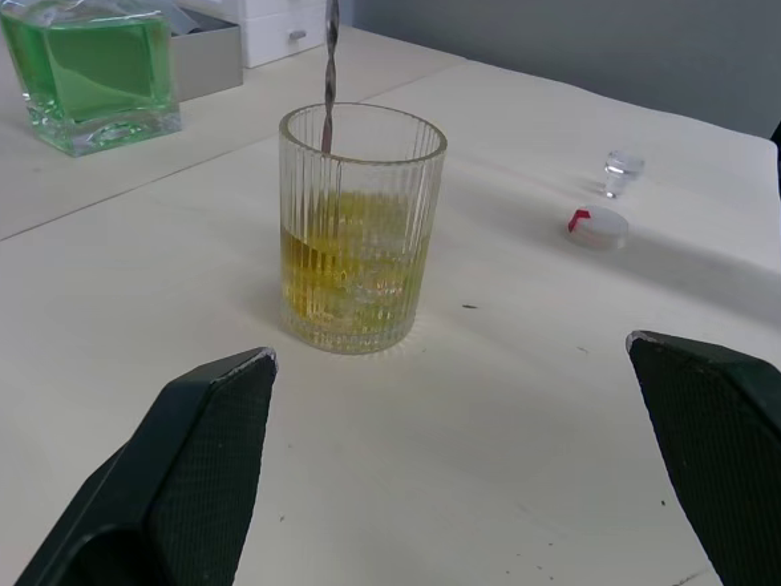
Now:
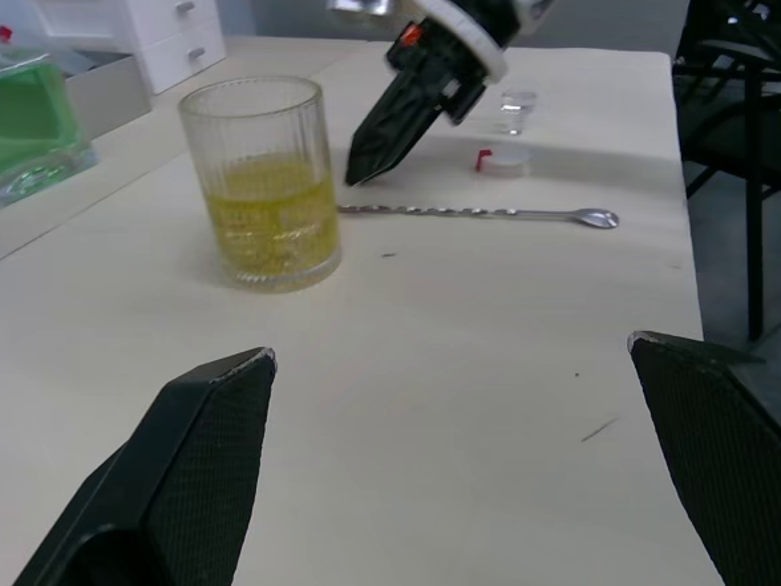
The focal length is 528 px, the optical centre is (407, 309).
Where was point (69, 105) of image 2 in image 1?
[168, 66]
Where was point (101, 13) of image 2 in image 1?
out of view
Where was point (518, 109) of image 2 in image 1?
[621, 173]
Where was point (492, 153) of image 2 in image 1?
[589, 216]
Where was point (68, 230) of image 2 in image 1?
[139, 197]
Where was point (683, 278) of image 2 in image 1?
out of view
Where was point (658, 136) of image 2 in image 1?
[763, 235]
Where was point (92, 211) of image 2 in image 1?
[166, 181]
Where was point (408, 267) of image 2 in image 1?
[489, 328]
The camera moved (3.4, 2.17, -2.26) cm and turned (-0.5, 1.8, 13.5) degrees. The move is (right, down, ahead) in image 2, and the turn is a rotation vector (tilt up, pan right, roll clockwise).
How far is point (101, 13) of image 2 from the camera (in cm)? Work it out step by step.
Match in image 1: out of view, so can't triangulate
Depth ≈ 52.3 cm
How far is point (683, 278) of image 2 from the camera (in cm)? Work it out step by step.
Match in image 1: out of view, so can't triangulate
Depth ≈ 28.0 cm
